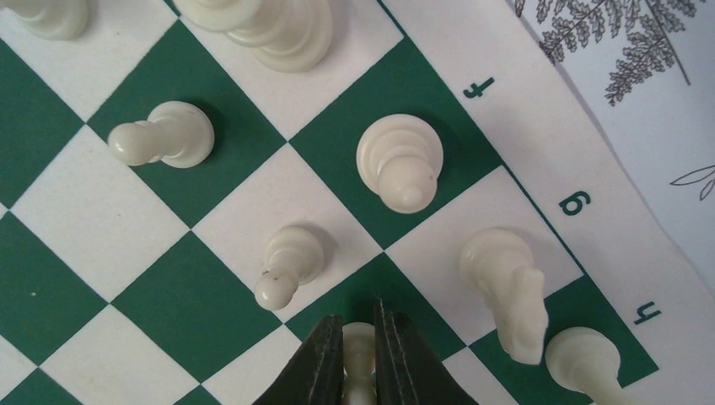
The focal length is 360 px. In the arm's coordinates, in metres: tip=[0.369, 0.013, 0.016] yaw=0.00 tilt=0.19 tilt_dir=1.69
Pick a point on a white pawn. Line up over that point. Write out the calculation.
White pawn: pixel (358, 348)
Where the gripper would land: (366, 334)
Offset right in the picture ≈ -0.002 m
Offset up in the picture ≈ -0.002 m
Picture right, in the arm's axes = (cos(yaw), sin(yaw)) = (cos(0.00), sin(0.00)) = (1.000, 0.000)
Picture up, in the arm's axes = (-sin(yaw), cos(yaw)) = (0.000, 1.000)
Move = offset right * picture right + offset up * picture up = -0.002 * (1.000, 0.000) + (-0.002) * (0.000, 1.000) = (-0.002, -0.002) m
Goal = tip + move = (0.369, 0.013) + (-0.002, -0.002) = (0.367, 0.011) m
Distance to move = sqrt((-0.002)^2 + (-0.002)^2) = 0.003 m
Lined up already (within 0.02 m)? 0.003 < 0.02, so yes
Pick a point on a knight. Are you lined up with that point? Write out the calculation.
Knight: pixel (509, 298)
Where the gripper would land: (366, 334)
Offset right in the picture ≈ 0.029 m
Offset up in the picture ≈ 0.021 m
Picture right, in the arm's axes = (cos(yaw), sin(yaw)) = (cos(0.00), sin(0.00)) = (1.000, 0.000)
Picture up, in the arm's axes = (-sin(yaw), cos(yaw)) = (0.000, 1.000)
Move = offset right * picture right + offset up * picture up = 0.029 * (1.000, 0.000) + 0.021 * (0.000, 1.000) = (0.029, 0.021) m
Goal = tip + move = (0.369, 0.013) + (0.029, 0.021) = (0.398, 0.034) m
Distance to move = sqrt(0.029^2 + 0.021^2) = 0.036 m
Lined up (within 0.02 m)? 0.036 >= 0.02, so no
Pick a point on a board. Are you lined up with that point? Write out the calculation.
Board: pixel (109, 219)
Where the gripper would land: (366, 334)
Offset right in the picture ≈ -0.070 m
Offset up in the picture ≈ 0.030 m
Picture right, in the arm's axes = (cos(yaw), sin(yaw)) = (cos(0.00), sin(0.00)) = (1.000, 0.000)
Picture up, in the arm's axes = (-sin(yaw), cos(yaw)) = (0.000, 1.000)
Move = offset right * picture right + offset up * picture up = -0.070 * (1.000, 0.000) + 0.030 * (0.000, 1.000) = (-0.070, 0.030) m
Goal = tip + move = (0.369, 0.013) + (-0.070, 0.030) = (0.299, 0.043) m
Distance to move = sqrt((-0.070)^2 + 0.030^2) = 0.076 m
Lined up (within 0.02 m)? 0.076 >= 0.02, so no
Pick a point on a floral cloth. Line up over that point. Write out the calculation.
Floral cloth: pixel (641, 76)
Where the gripper would land: (366, 334)
Offset right in the picture ≈ 0.062 m
Offset up in the picture ≈ 0.063 m
Picture right, in the arm's axes = (cos(yaw), sin(yaw)) = (cos(0.00), sin(0.00)) = (1.000, 0.000)
Picture up, in the arm's axes = (-sin(yaw), cos(yaw)) = (0.000, 1.000)
Move = offset right * picture right + offset up * picture up = 0.062 * (1.000, 0.000) + 0.063 * (0.000, 1.000) = (0.062, 0.063) m
Goal = tip + move = (0.369, 0.013) + (0.062, 0.063) = (0.431, 0.076) m
Distance to move = sqrt(0.062^2 + 0.063^2) = 0.088 m
Lined up already (within 0.02 m)? 0.088 >= 0.02, so no
